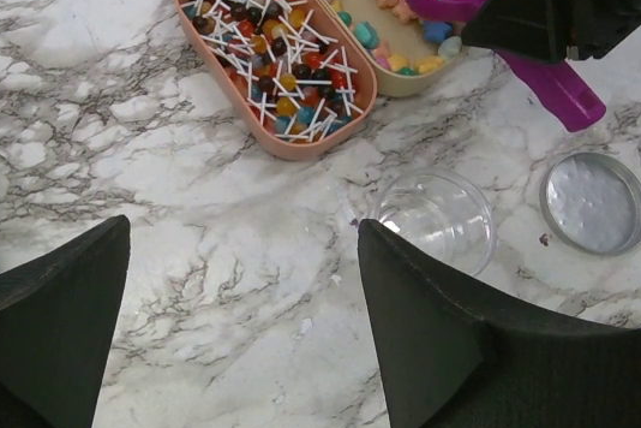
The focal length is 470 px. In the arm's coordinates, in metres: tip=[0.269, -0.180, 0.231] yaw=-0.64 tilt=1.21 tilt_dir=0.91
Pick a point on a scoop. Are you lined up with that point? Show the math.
Scoop: pixel (557, 85)
Where the gripper would land if it went straight down: (243, 291)
Error right in the image ≈ 0.204 m
Error up in the image ≈ 0.121 m
Image right, in the arm's axes = (cos(yaw), sin(yaw)) = (cos(-0.64), sin(-0.64)) = (0.802, -0.597)
Image up, in the arm's axes = (-sin(yaw), cos(yaw)) = (0.597, 0.802)
Move = error right × image right + error up × image up = 0.204 × (0.802, -0.597) + 0.121 × (0.597, 0.802) = (0.236, -0.025) m
Goal = tip + move = (0.269, -0.180) + (0.236, -0.025) = (0.505, -0.205) m
Distance to move = √(0.236² + (-0.025)²) = 0.237 m
Lined up (within 0.02 m)? 0.237 ≥ 0.02, so no
